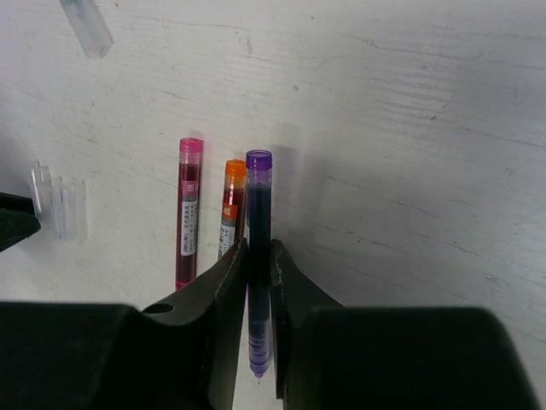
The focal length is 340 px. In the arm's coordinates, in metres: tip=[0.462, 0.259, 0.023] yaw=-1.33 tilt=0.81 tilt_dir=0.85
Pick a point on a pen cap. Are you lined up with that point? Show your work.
Pen cap: pixel (190, 145)
Spot straight below the gripper: (265, 243)
Offset right in the picture: about -0.035 m
Offset up in the picture: about 0.044 m
Picture right, in the arm's axes = (cos(yaw), sin(yaw)) = (cos(-1.33), sin(-1.33)) = (0.238, -0.971)
Picture up, in the arm's axes = (-sin(yaw), cos(yaw)) = (0.971, 0.238)
Move = offset right * picture right + offset up * picture up = -0.035 * (0.238, -0.971) + 0.044 * (0.971, 0.238) = (0.034, 0.044) m
Goal = tip + move = (0.462, 0.259) + (0.034, 0.044) = (0.496, 0.303) m
Distance to move = sqrt(0.034^2 + 0.044^2) = 0.056 m
Lined up (within 0.02 m)? 0.056 >= 0.02, so no
